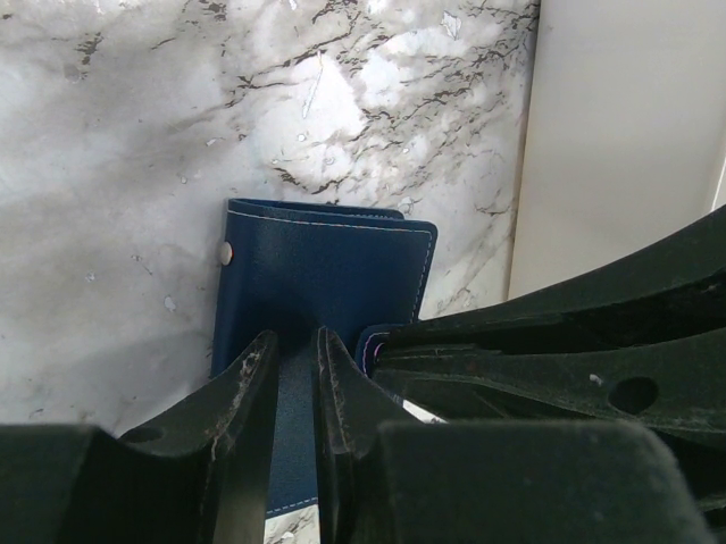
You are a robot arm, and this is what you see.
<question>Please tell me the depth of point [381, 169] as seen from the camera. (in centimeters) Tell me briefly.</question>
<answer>The camera sees point [381, 169] at a depth of 18.1 cm.</answer>
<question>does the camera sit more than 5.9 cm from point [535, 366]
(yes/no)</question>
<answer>Yes</answer>
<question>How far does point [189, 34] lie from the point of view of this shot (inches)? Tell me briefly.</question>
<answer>Looking through the camera, point [189, 34] is about 4.8 in away.</answer>
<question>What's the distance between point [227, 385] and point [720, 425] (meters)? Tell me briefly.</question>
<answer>As the crow flies, point [227, 385] to point [720, 425] is 0.087 m.</answer>
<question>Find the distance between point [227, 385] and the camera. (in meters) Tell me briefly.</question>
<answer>Measured from the camera, point [227, 385] is 0.095 m away.</answer>
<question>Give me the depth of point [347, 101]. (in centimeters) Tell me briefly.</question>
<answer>The estimated depth of point [347, 101] from the camera is 16.2 cm.</answer>
